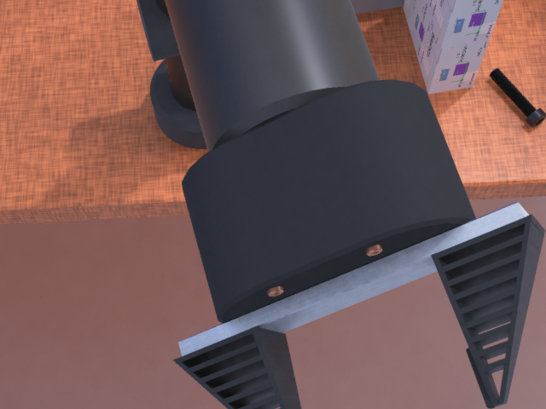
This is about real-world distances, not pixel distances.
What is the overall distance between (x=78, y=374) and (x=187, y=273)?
0.205 m

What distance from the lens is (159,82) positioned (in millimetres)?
728

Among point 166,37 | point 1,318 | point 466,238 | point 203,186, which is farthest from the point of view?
point 1,318

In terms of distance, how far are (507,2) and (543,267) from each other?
2.084ft

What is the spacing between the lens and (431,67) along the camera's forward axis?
73.9 centimetres

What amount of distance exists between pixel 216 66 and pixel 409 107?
0.214 ft

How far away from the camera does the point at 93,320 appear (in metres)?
1.317

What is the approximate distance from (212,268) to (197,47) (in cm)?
7.6

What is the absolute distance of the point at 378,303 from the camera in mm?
1325

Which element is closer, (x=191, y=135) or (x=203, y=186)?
(x=203, y=186)

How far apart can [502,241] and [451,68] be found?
0.467 m

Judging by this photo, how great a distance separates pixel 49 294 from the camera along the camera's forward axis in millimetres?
1333

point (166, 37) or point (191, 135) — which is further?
point (191, 135)

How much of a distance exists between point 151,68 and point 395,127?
0.514 m

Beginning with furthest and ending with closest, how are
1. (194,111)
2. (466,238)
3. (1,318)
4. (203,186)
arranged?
(1,318) → (194,111) → (203,186) → (466,238)

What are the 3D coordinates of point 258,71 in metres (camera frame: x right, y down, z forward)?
(-0.005, -0.043, 0.300)

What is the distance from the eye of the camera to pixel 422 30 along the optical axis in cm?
74.5

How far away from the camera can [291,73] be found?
0.297 meters

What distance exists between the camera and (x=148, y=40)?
614mm

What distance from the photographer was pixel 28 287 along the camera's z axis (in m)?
1.337

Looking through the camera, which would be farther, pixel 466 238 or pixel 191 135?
pixel 191 135

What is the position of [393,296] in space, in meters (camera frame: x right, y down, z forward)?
(0.171, 0.131, 1.329)

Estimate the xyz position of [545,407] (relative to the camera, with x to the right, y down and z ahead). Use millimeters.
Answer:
(367, 274, 1263)
